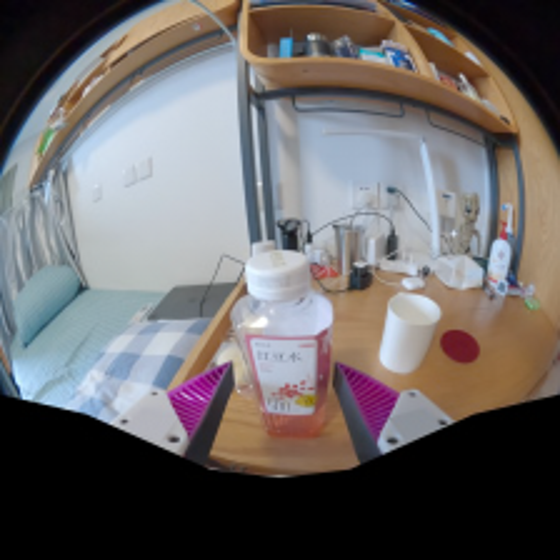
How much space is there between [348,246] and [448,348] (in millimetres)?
334

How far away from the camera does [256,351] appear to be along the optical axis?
0.421ft

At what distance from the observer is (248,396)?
0.772ft

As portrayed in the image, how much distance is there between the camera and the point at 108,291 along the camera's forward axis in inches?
36.49

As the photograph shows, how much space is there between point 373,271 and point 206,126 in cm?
69.2

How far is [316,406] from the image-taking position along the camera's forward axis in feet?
0.50

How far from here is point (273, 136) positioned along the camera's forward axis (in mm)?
549

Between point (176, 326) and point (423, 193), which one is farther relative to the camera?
point (423, 193)

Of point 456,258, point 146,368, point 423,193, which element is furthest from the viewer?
point 423,193

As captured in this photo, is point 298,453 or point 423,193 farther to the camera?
point 423,193

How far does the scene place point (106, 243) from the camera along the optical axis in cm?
82.1

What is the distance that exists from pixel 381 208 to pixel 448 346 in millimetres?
449

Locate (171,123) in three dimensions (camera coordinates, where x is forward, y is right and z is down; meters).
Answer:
(0.564, -0.400, -0.567)

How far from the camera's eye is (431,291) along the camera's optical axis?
0.43m

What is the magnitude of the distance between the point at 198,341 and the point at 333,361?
195 mm

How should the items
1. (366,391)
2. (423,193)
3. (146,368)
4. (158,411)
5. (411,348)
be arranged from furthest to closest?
(423,193) > (146,368) > (411,348) > (366,391) > (158,411)

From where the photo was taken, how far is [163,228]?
2.411 ft

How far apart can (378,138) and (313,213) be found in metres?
0.32

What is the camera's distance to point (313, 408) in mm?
154

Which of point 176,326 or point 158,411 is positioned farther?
point 176,326

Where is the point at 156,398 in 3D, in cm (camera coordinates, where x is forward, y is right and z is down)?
(8.7, -6.5, 6.2)

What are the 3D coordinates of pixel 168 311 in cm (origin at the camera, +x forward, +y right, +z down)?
(61.5, -35.0, 10.0)

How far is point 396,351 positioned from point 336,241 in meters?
0.34
